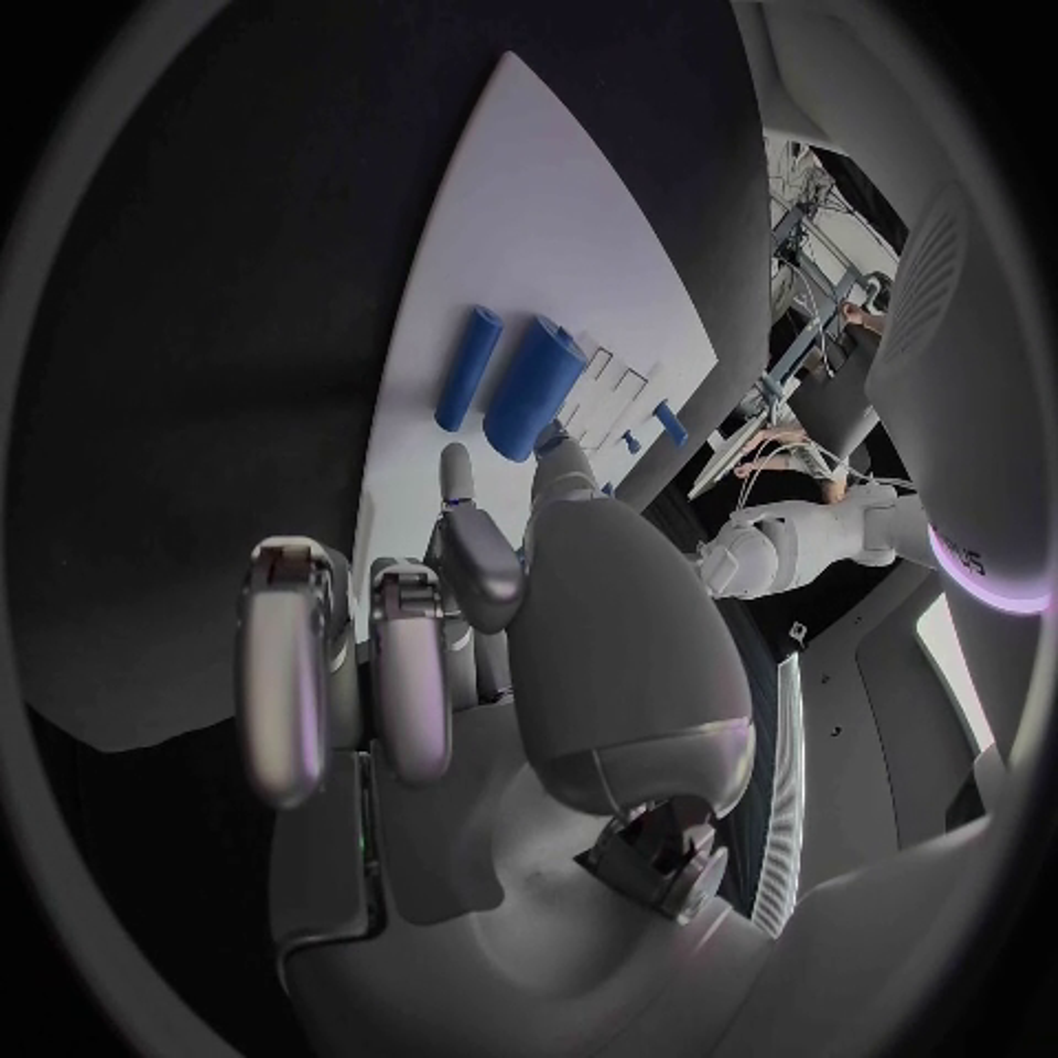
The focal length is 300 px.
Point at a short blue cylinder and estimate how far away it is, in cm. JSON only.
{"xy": [549, 362], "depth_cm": 13.1}
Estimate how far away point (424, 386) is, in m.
0.132
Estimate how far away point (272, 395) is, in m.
0.092
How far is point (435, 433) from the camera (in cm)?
15.8
